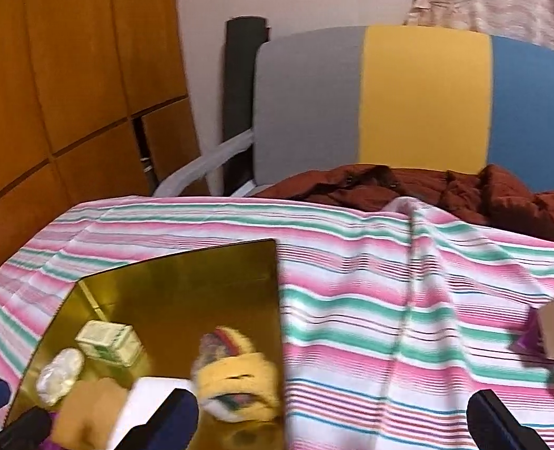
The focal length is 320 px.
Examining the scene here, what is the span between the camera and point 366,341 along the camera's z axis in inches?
10.42

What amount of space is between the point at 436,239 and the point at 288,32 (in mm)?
1107

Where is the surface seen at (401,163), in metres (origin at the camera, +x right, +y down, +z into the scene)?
(0.359, -0.194, 0.904)

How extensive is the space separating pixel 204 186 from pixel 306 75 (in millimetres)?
793

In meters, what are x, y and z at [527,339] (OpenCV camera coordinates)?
(0.224, 0.094, 0.213)

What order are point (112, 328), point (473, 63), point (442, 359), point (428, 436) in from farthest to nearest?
point (473, 63) → point (112, 328) → point (442, 359) → point (428, 436)

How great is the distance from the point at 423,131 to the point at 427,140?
2.9 cm

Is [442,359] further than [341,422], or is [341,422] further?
[442,359]

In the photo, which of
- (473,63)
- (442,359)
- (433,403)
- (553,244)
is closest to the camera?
(433,403)

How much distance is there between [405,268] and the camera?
0.35m

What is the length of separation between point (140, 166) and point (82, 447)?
1.24m

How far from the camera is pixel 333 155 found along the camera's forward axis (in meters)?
1.00

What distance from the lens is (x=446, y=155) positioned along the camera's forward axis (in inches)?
32.72

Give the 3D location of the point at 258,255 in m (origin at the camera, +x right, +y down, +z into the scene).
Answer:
(-0.021, 0.033, 0.354)

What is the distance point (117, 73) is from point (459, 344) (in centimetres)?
136.5

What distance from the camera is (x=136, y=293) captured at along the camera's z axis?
1.246 feet

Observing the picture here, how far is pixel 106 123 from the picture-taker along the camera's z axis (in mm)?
1076

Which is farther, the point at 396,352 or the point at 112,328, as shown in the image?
the point at 112,328

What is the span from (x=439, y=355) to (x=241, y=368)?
0.544ft

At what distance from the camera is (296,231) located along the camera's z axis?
450 millimetres

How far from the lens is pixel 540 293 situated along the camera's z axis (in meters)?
0.27

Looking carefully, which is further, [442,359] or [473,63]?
[473,63]

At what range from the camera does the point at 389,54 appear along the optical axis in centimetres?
83.7
